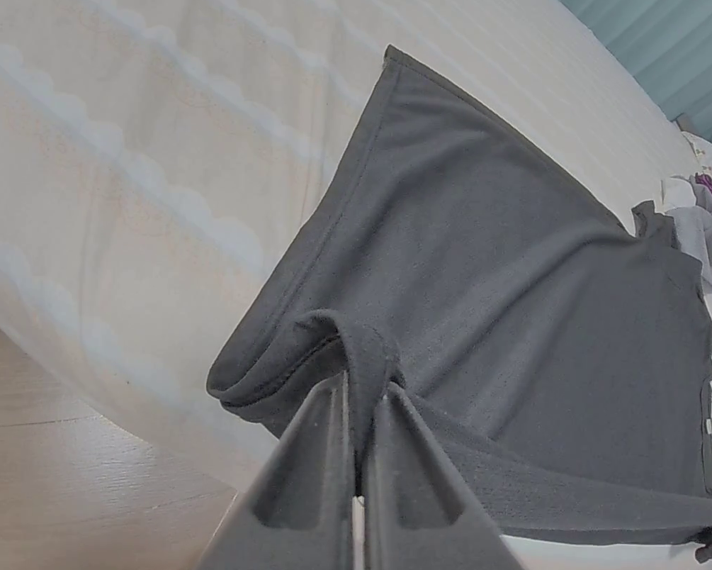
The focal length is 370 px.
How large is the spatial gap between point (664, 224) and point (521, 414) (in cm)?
47.1

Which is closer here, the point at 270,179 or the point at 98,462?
the point at 270,179

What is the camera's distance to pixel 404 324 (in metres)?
0.193

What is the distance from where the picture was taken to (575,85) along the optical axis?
0.526m

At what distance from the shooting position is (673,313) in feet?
1.227

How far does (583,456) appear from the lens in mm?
225

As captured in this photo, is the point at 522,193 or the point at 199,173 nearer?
the point at 199,173

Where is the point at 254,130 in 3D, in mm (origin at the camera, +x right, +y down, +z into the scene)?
(-61, -89, 199)

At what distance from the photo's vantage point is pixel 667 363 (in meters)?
0.326

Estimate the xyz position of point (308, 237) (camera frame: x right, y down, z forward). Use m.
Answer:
(-0.025, -0.025, 0.192)

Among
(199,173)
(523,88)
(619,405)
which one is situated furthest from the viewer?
(523,88)

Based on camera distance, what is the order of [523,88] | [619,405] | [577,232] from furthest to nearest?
[523,88]
[577,232]
[619,405]

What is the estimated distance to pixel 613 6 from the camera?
1.029 metres

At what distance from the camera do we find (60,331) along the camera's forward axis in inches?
5.61

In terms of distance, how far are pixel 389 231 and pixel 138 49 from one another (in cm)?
18.9

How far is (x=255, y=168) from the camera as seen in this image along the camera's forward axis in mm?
192

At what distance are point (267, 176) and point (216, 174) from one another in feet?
0.094

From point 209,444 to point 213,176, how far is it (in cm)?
13.4

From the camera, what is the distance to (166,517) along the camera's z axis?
452 mm

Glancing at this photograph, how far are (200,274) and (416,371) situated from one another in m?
0.114

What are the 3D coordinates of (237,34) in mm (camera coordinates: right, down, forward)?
(-85, -171, 211)

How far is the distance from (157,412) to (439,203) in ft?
0.661

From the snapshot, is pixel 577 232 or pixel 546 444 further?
pixel 577 232
